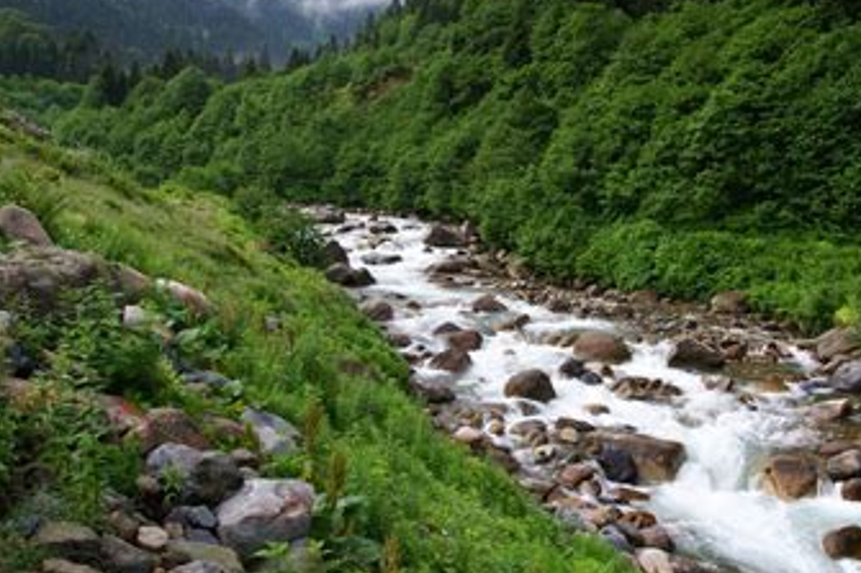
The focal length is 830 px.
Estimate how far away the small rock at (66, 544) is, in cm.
457.8
